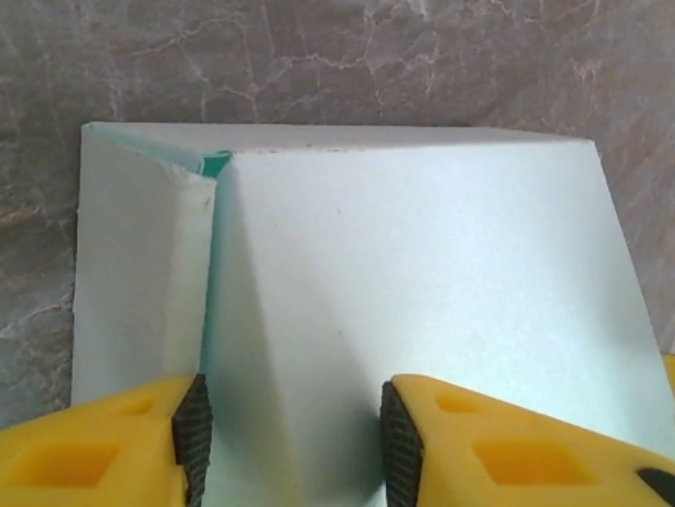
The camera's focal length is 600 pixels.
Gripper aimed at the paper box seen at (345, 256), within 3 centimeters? Yes.
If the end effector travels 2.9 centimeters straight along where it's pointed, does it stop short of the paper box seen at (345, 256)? No.
